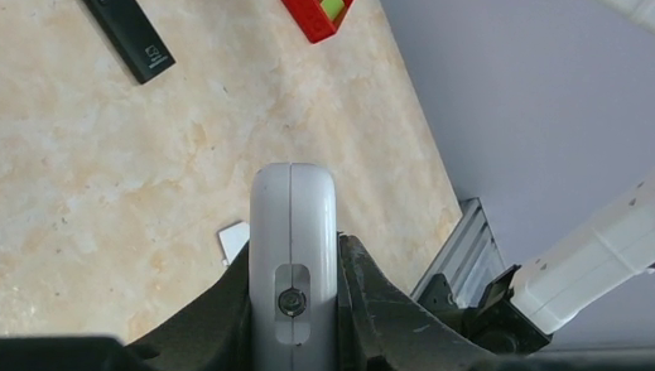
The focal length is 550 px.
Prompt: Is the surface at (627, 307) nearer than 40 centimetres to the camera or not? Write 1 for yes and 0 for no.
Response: 0

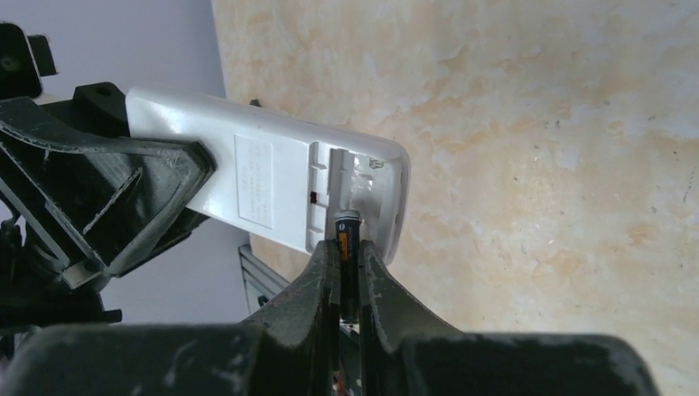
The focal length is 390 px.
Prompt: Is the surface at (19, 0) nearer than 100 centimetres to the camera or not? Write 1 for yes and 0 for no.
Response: 1

